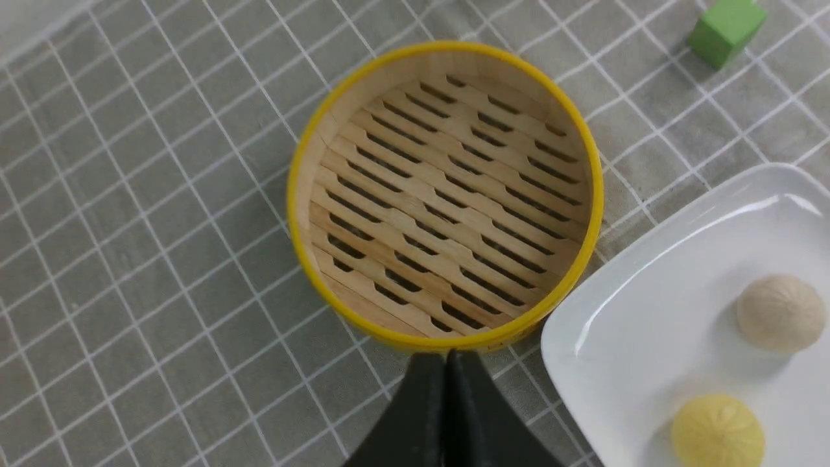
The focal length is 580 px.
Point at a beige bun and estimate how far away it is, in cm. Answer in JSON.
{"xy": [781, 313], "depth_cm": 37.2}
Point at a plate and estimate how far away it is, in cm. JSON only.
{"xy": [635, 299], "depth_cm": 42.0}
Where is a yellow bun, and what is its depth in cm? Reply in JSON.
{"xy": [718, 432], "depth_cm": 36.1}
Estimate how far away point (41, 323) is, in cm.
48.4
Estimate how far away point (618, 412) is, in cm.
40.6
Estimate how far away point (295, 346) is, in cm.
45.1
